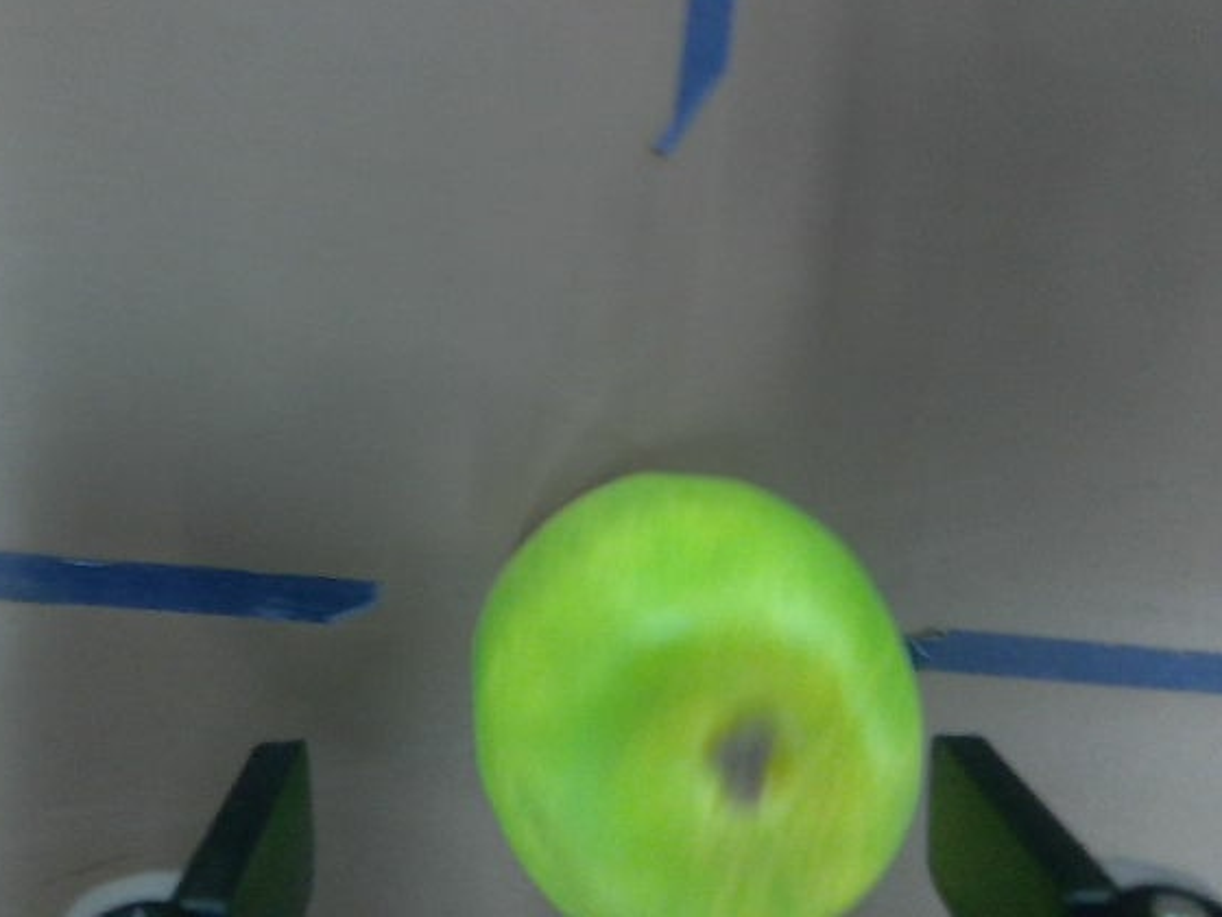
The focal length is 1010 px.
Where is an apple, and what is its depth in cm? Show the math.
Pixel: (699, 741)
Opposite edges: (474, 695), (917, 695)
Size in pixels = 917 - 474 = 443 px
Physical size: about 8.5 cm
Distance from the camera = focal length * physical size / size in pixels = 1010 * 8.5 / 443 = 19.4 cm
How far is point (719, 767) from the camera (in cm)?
17.7
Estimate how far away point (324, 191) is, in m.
0.20
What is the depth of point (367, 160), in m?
0.20
